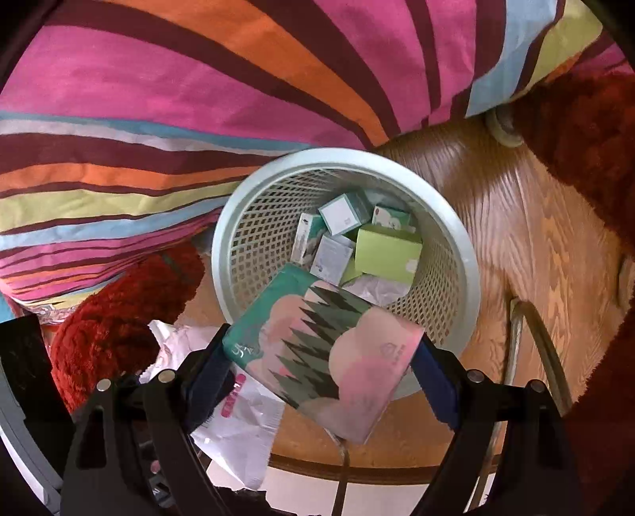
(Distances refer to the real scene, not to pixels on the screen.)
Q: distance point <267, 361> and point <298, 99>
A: 111 millimetres
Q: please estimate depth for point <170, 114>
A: 65 millimetres
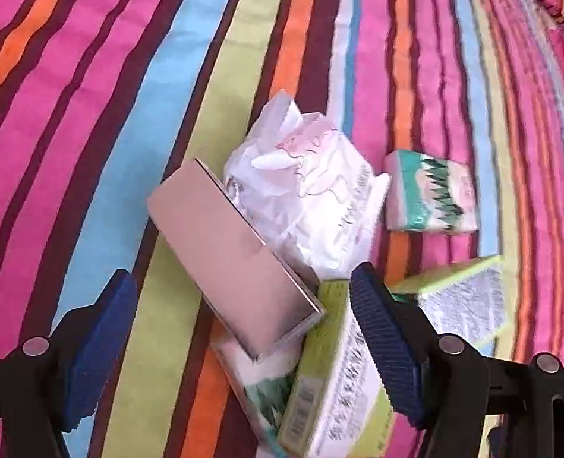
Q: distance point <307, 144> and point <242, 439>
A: 157 millimetres
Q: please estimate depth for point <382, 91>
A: 260 millimetres
